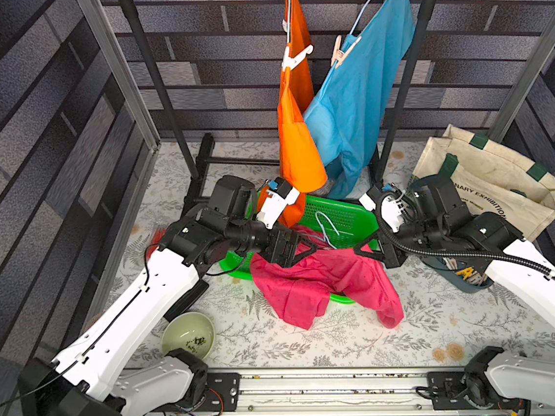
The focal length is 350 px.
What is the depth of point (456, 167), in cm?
87.7
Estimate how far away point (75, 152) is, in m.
0.855
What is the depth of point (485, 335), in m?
0.834
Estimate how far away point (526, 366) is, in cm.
58.3
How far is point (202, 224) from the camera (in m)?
0.573
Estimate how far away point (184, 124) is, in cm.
121.5
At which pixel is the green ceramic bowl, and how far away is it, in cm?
(185, 332), 81.7 cm
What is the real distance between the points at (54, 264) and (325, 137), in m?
0.660
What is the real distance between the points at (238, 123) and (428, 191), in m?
0.809
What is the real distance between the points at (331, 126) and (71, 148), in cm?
63.4
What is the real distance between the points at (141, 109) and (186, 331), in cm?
70.1
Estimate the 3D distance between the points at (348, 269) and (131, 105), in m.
0.854
